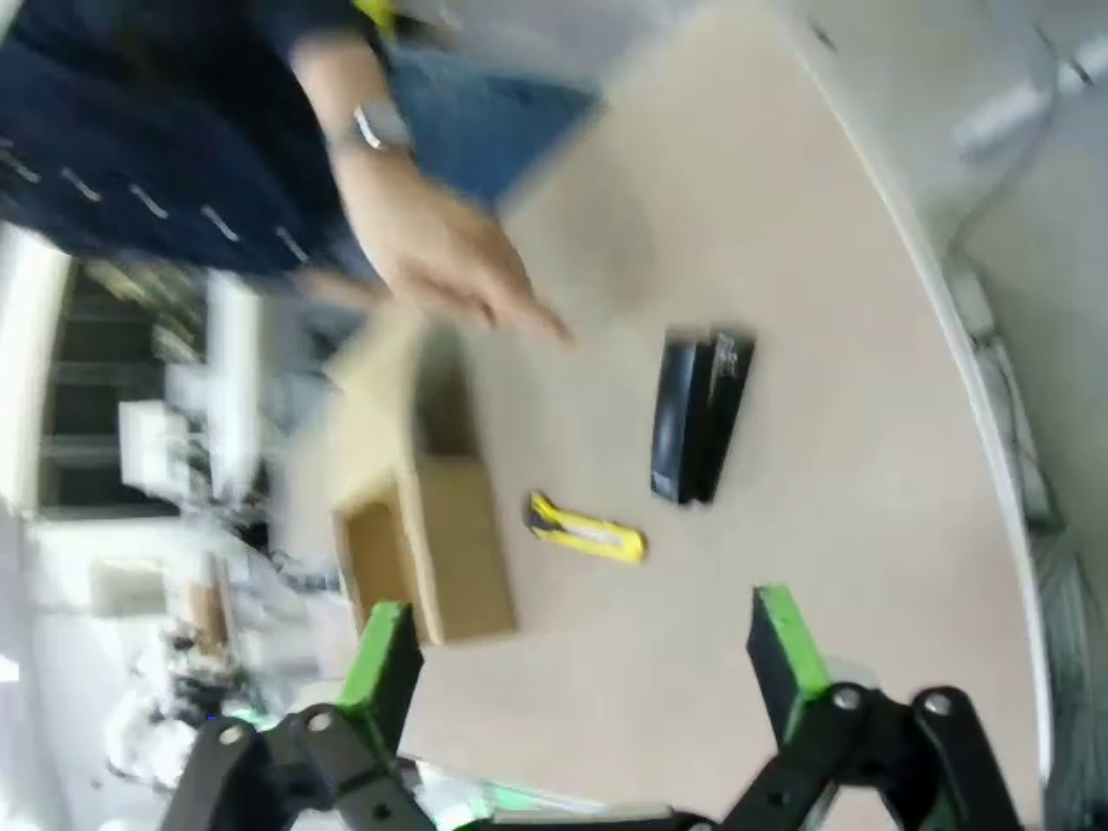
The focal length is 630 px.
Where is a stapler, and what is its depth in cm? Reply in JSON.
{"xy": [702, 418], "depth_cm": 37.6}
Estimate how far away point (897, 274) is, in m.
0.304
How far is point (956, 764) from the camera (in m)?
0.071
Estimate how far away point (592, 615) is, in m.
0.505
